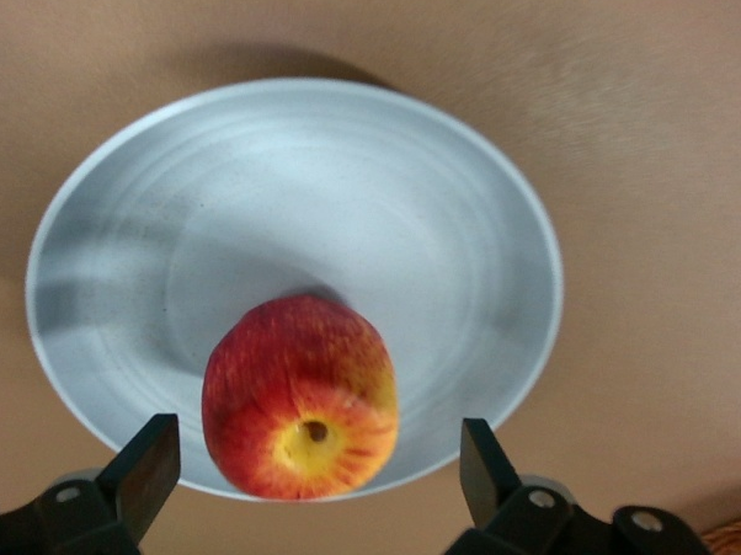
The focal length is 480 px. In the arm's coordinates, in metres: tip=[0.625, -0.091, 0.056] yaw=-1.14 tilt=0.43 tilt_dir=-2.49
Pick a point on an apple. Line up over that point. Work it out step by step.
Apple: at (302, 412)
Where the gripper would land: (321, 445)
Gap right in the picture ~ -0.006 m
Gap up in the picture ~ 0.021 m
Picture right, in the arm's axes = (cos(yaw), sin(yaw)) = (cos(-1.14), sin(-1.14)) = (0.418, -0.909)
Picture up, in the arm's axes = (-sin(yaw), cos(yaw)) = (0.909, 0.418)
Move = gap right * picture right + gap up * picture up = -0.006 * (0.418, -0.909) + 0.021 * (0.909, 0.418) = (0.017, 0.014) m
New position = tip + move = (0.625, -0.091) + (0.017, 0.014) = (0.642, -0.077) m
Distance to move = sqrt(0.017**2 + 0.014**2) = 0.022 m
Lined up before moving (within 0.02 m)? 0.022 >= 0.02, so no
